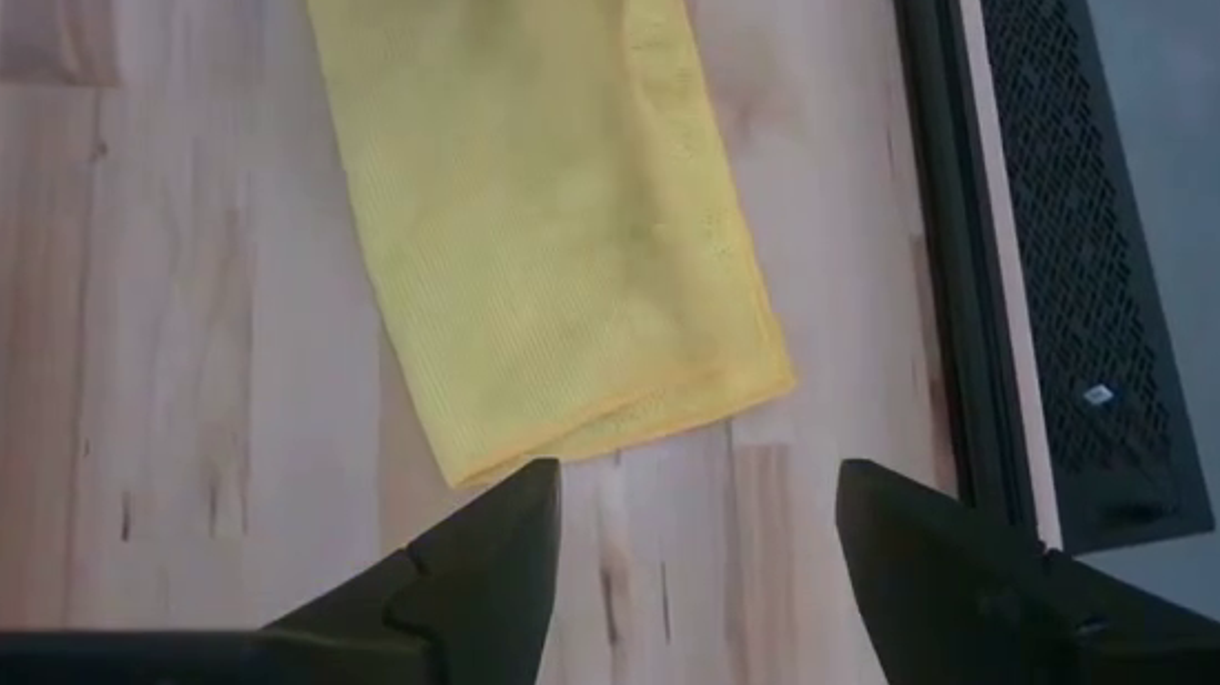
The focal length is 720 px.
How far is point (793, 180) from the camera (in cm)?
30.6
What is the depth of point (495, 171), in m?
0.28
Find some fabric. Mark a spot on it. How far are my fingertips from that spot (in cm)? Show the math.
Where the fingertips would meet: pixel (702, 483), depth ≈ 10.9 cm
Fabric: pixel (553, 233), depth ≈ 28.3 cm
Forward = object depth - fingertip depth = 28.3 - 10.9 = 17.4 cm
Right of the fingertips ≈ -4.2 cm
Down from the fingertips ≈ -6.8 cm
Total distance = √(forward² + right² + down²) = √(17.4² + (-4.2)² + (-6.8)²) = 19.1 cm
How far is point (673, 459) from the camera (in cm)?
27.7
